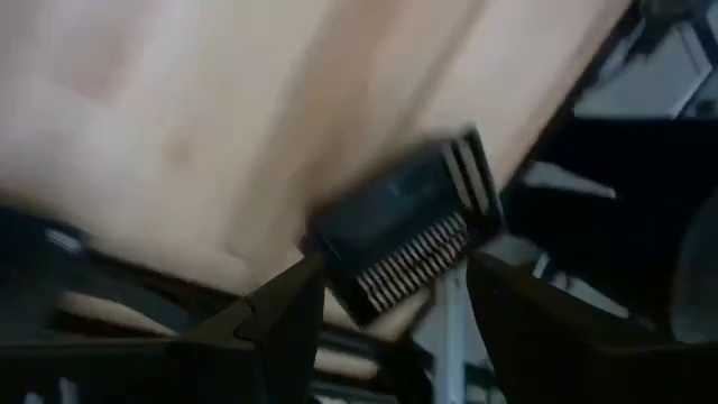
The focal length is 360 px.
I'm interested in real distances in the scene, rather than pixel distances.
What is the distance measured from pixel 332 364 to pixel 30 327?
26.1 cm

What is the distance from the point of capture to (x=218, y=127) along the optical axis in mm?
264

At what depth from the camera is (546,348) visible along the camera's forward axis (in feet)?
0.221

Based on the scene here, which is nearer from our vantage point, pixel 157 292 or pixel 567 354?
pixel 567 354

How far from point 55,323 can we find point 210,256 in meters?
0.119

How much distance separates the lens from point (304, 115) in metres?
0.283

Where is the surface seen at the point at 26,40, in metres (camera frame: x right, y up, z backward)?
(-0.193, 0.095, -0.207)

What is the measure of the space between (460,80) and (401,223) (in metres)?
0.138

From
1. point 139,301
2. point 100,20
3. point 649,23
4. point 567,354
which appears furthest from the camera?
point 649,23

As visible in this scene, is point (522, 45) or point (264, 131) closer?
point (264, 131)

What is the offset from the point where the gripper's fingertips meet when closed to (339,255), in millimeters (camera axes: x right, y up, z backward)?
(-31, -25, -217)

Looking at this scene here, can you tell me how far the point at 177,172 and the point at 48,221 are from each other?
0.289 feet

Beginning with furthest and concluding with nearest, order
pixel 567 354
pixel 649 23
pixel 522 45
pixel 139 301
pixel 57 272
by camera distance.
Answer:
pixel 649 23 > pixel 522 45 > pixel 139 301 > pixel 57 272 > pixel 567 354

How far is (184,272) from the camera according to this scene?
0.969 feet

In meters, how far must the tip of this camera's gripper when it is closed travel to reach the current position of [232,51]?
0.211

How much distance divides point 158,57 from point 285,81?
8.3cm

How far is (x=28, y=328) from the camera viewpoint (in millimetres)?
245

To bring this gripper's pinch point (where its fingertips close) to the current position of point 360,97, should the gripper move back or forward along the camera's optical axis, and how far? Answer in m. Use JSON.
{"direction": "forward", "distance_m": 0.183}

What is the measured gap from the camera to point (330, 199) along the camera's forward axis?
0.320m

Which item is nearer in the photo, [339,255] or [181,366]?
[181,366]

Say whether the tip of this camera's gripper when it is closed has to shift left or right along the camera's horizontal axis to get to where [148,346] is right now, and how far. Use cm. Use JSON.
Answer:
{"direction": "left", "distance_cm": 3.1}

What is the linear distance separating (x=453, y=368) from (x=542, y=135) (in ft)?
0.837

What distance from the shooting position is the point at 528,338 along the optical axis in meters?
0.073

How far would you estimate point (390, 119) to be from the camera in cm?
30.9

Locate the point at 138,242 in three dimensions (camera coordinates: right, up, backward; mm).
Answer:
(-169, -28, -273)

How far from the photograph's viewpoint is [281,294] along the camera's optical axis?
7.7cm

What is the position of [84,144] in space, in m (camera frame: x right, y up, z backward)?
(-0.182, 0.041, -0.236)
